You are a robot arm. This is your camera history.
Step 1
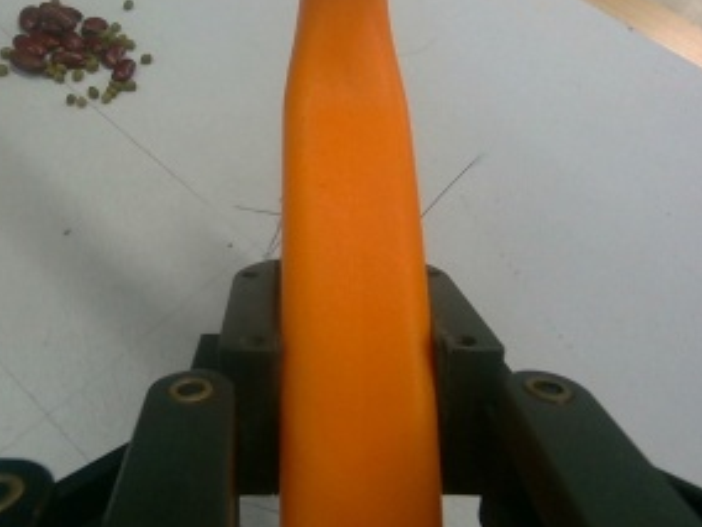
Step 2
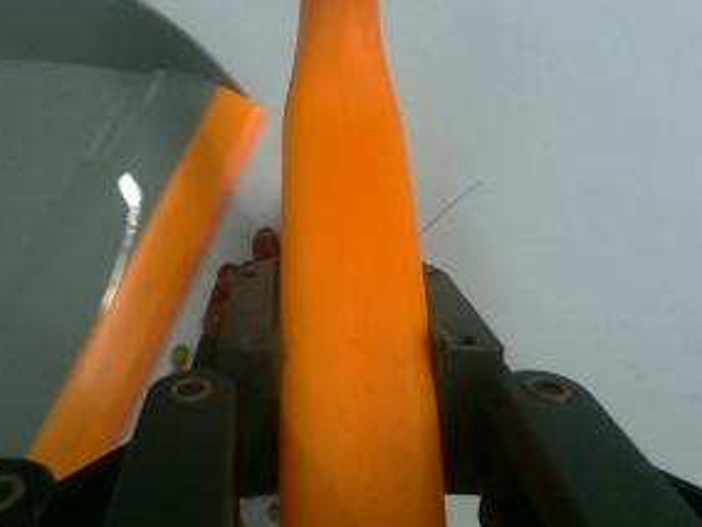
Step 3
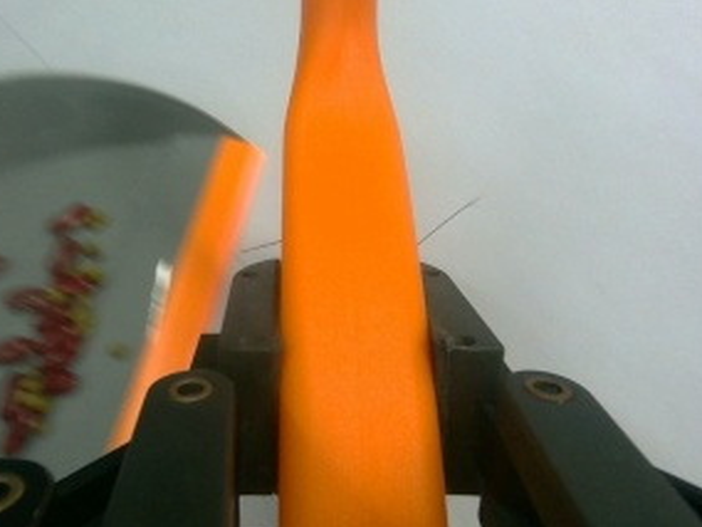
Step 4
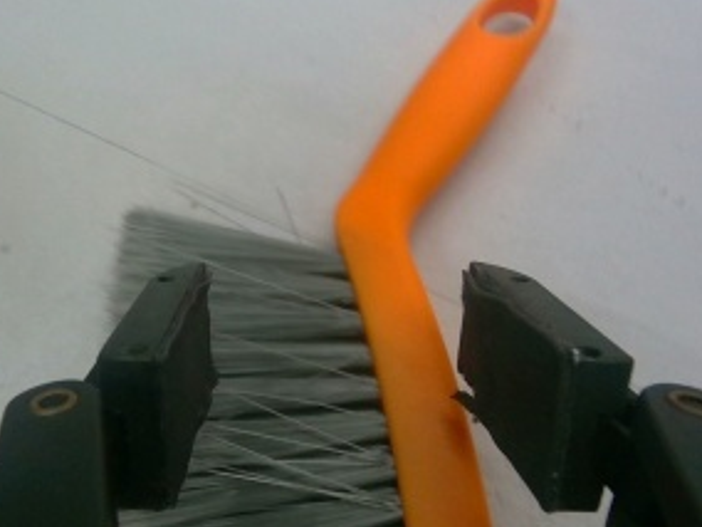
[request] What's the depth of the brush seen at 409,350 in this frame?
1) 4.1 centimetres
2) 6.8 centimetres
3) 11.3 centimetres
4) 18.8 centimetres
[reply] 3
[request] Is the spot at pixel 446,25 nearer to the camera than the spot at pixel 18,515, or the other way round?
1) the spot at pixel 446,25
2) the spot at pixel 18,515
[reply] 2
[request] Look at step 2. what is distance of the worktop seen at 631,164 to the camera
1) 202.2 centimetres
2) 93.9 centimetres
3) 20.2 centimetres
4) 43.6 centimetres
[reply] 3
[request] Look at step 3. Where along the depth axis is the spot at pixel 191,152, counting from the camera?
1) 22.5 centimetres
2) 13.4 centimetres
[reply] 1
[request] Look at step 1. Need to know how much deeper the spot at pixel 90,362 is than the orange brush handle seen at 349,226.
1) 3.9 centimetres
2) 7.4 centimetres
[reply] 2
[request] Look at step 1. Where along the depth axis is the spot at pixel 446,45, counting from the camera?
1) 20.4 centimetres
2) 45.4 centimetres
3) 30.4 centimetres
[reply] 3
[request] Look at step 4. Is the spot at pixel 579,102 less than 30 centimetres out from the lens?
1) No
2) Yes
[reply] 2
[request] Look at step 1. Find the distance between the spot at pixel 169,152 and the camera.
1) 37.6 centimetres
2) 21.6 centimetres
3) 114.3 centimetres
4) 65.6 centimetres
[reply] 2
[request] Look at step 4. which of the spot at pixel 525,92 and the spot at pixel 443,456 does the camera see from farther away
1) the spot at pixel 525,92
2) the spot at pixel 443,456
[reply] 1
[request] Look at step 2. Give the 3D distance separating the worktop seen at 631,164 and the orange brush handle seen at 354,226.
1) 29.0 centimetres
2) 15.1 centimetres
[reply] 2
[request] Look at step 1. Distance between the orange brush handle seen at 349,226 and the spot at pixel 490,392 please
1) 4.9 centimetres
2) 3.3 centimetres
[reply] 2
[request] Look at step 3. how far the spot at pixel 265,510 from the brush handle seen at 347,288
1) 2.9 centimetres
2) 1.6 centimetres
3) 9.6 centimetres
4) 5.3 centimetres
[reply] 3
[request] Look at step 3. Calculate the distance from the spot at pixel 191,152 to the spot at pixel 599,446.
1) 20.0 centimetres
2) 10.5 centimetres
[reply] 1
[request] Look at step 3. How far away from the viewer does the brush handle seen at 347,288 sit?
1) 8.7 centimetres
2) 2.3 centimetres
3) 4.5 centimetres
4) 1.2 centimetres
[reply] 1
